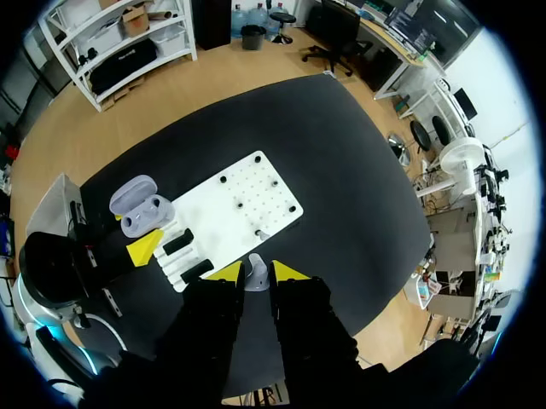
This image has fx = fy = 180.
| relative depth the white board at (243, 184) wrt the case at (141, 206) | 22 cm. |
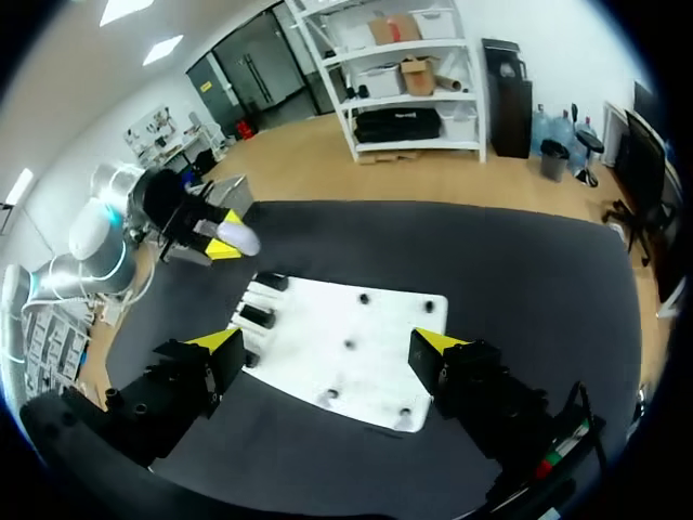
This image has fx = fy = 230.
| relative depth the spot at pixel (437, 257) wrt the held case at (237, 234) | 4 cm. |
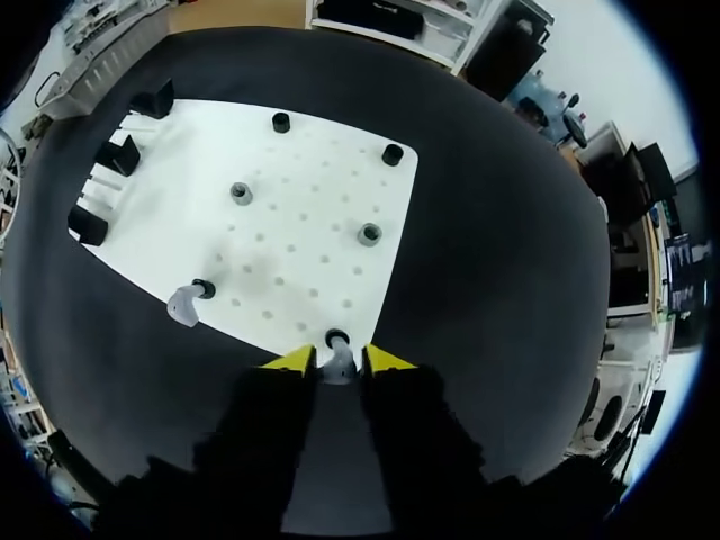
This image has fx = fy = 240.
| relative depth the spot at pixel (189, 207) wrt the earbud at (339, 360) | 4 cm. |
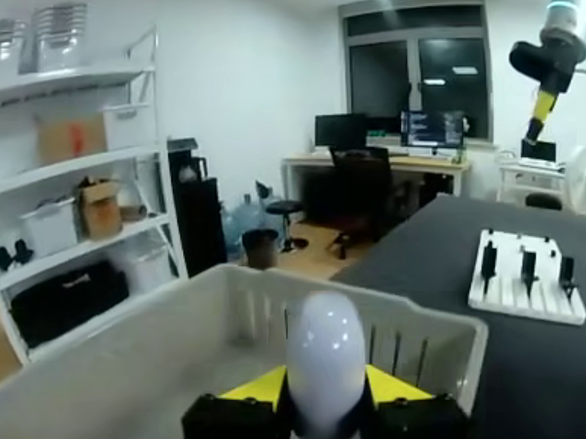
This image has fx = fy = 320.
| relative depth the spot at pixel (286, 268) wrt the case at (324, 358) | 222 cm. |
